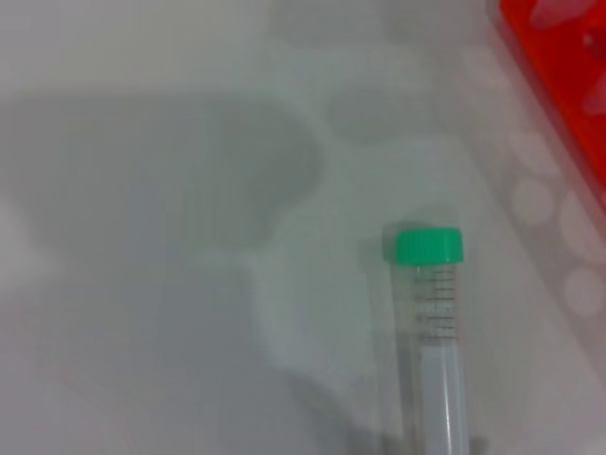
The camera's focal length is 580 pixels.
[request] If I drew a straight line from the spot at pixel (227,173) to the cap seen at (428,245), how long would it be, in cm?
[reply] Somewhere around 6.9 cm.
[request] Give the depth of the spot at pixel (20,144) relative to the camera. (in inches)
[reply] It's 6.9 in away.
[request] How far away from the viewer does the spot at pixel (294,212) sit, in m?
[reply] That's 0.191 m.
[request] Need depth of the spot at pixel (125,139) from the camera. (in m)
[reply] Approximately 0.183 m.
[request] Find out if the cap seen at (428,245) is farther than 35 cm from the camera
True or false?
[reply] False
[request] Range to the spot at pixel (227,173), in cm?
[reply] Roughly 18.8 cm.
